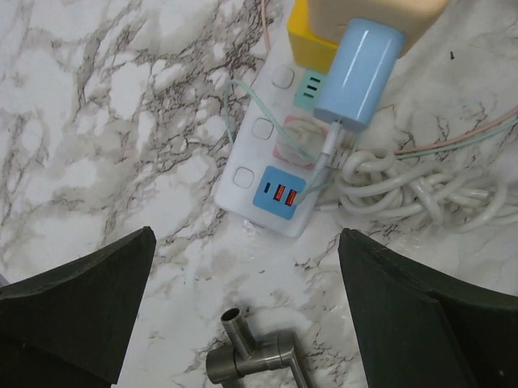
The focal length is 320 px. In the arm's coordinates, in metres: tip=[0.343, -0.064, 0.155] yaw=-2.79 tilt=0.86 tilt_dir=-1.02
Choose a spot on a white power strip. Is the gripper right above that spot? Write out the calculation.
White power strip: at (263, 166)
Where the gripper would land: (282, 216)
Gap right in the picture: about -0.015 m
Gap up in the picture: about 0.040 m
Picture right, in the arm's axes = (cos(yaw), sin(yaw)) = (cos(-2.79), sin(-2.79)) = (-0.939, -0.344)
Picture up, in the arm's axes = (-sin(yaw), cos(yaw)) = (0.344, -0.939)
Move = gap right * picture right + gap up * picture up = -0.015 * (-0.939, -0.344) + 0.040 * (0.344, -0.939) = (0.028, -0.032) m
Target = tip + move = (0.343, -0.064) + (0.028, -0.032) = (0.371, -0.096) m
Distance to move = sqrt(0.028^2 + (-0.032)^2) = 0.043 m
Lined up (within 0.02 m)? 0.043 >= 0.02, so no
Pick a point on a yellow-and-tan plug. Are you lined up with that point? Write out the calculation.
Yellow-and-tan plug: at (312, 40)
Where the gripper would land: (282, 216)
Gap right in the picture: about 0.028 m
Gap up in the picture: about 0.107 m
Picture right, in the arm's axes = (cos(yaw), sin(yaw)) = (cos(-2.79), sin(-2.79)) = (-0.939, -0.344)
Picture up, in the arm's axes = (-sin(yaw), cos(yaw)) = (0.344, -0.939)
Move = gap right * picture right + gap up * picture up = 0.028 * (-0.939, -0.344) + 0.107 * (0.344, -0.939) = (0.011, -0.110) m
Target = tip + move = (0.343, -0.064) + (0.011, -0.110) = (0.354, -0.174) m
Distance to move = sqrt(0.011^2 + (-0.110)^2) = 0.111 m
Lined up (within 0.02 m)? 0.111 >= 0.02, so no
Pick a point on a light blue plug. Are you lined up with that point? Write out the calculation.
Light blue plug: at (358, 71)
Where the gripper would land: (282, 216)
Gap right in the picture: about 0.051 m
Gap up in the picture: about 0.074 m
Picture right, in the arm's axes = (cos(yaw), sin(yaw)) = (cos(-2.79), sin(-2.79)) = (-0.939, -0.344)
Picture up, in the arm's axes = (-sin(yaw), cos(yaw)) = (0.344, -0.939)
Move = gap right * picture right + gap up * picture up = 0.051 * (-0.939, -0.344) + 0.074 * (0.344, -0.939) = (-0.022, -0.087) m
Target = tip + move = (0.343, -0.064) + (-0.022, -0.087) = (0.321, -0.151) m
Distance to move = sqrt((-0.022)^2 + (-0.087)^2) = 0.090 m
Lined up (within 0.02 m)? 0.090 >= 0.02, so no
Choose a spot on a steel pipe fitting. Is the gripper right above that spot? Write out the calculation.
Steel pipe fitting: at (251, 356)
Where the gripper would land: (282, 216)
Gap right in the picture: about -0.030 m
Gap up in the picture: about -0.126 m
Picture right, in the arm's axes = (cos(yaw), sin(yaw)) = (cos(-2.79), sin(-2.79)) = (-0.939, -0.344)
Picture up, in the arm's axes = (-sin(yaw), cos(yaw)) = (0.344, -0.939)
Move = gap right * picture right + gap up * picture up = -0.030 * (-0.939, -0.344) + (-0.126) * (0.344, -0.939) = (-0.015, 0.129) m
Target = tip + move = (0.343, -0.064) + (-0.015, 0.129) = (0.328, 0.065) m
Distance to move = sqrt((-0.015)^2 + 0.129^2) = 0.130 m
Lined up (within 0.02 m)? 0.130 >= 0.02, so no
